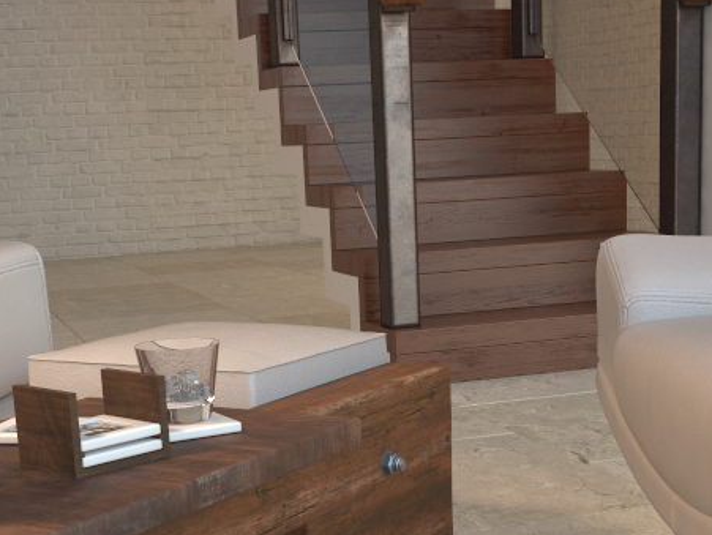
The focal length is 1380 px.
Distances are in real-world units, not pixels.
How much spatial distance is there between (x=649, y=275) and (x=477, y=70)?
2.98 m

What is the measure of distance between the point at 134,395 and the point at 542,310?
2842 mm

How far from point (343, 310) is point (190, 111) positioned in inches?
151

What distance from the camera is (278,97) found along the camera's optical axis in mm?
4722

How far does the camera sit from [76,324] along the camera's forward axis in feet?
18.2

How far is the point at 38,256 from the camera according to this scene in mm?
2624

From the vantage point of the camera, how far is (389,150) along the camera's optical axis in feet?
12.5

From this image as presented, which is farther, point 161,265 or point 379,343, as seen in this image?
point 161,265

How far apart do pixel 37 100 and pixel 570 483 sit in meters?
6.73

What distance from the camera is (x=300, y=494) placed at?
66.2 inches

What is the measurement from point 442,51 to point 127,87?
427 centimetres

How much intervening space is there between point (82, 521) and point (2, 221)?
7928 mm

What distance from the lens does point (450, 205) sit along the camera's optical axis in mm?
4357

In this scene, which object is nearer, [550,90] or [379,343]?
[379,343]

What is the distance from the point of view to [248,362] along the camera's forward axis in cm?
182

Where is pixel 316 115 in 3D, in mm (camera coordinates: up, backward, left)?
(496, -4718, 132)

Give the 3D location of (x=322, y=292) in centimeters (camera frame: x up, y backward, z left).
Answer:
(-12, -630, 15)

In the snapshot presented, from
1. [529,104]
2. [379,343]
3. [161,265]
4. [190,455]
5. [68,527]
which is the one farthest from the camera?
[161,265]

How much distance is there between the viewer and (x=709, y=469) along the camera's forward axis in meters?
1.47

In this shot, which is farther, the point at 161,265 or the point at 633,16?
the point at 161,265

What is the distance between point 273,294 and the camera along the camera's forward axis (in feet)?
20.7

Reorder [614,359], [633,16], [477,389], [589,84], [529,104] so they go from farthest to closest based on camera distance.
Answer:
[529,104] > [589,84] > [633,16] > [477,389] > [614,359]

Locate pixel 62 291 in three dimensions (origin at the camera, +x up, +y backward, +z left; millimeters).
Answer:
(-124, -6901, 1462)
